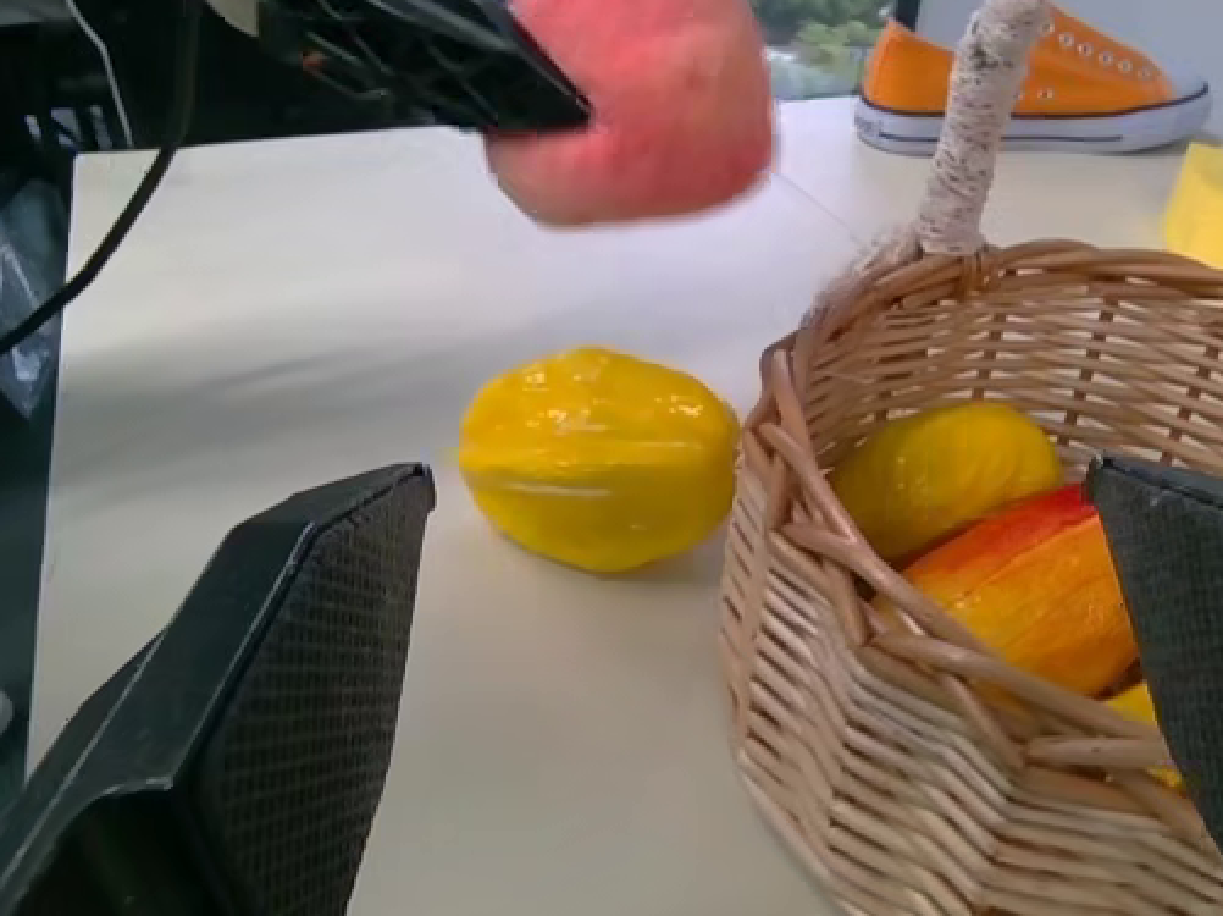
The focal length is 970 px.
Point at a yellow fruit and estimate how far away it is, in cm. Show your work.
Position in the image: (599, 453)
Opposite edges: (565, 564), (629, 358)
Apparent span = sqrt((629 - 565)^2 + (564 - 358)^2) = 216 px
Real span: about 6.6 cm
Distance from the camera = focal length * real span / apparent span = 970 * 6.6 / 216 = 29.6 cm
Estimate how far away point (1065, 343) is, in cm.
30.1
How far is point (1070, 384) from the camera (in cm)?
30.7
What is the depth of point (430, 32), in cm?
20.6
